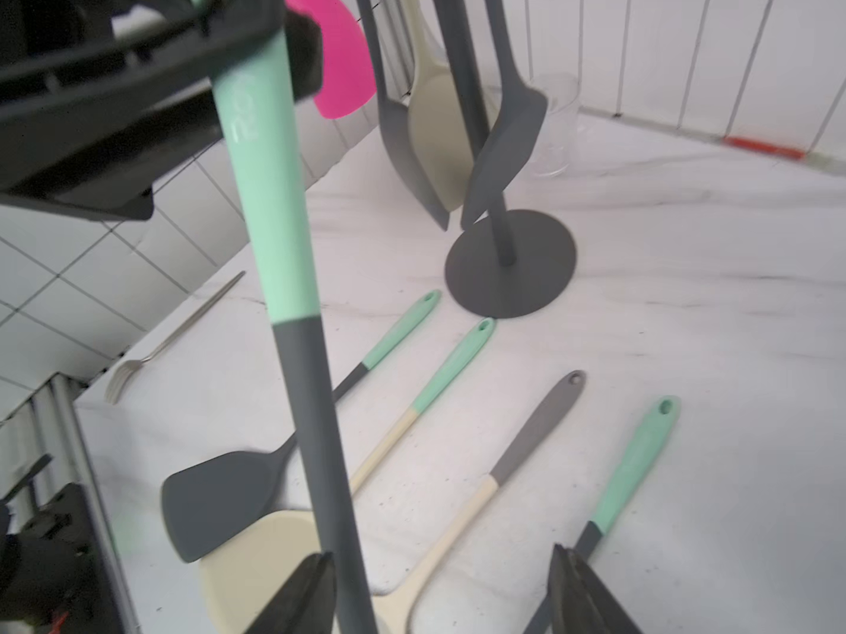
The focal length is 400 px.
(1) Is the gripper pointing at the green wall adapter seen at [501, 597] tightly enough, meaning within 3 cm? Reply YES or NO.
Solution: The camera can't see the green wall adapter from here.
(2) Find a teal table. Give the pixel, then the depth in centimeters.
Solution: This image doesn't seem to have a teal table in it.
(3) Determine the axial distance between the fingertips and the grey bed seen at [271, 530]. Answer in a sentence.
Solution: I don't see any grey bed in this image.
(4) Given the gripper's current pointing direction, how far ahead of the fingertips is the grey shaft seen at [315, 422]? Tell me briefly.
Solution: Close to 1.9 cm.
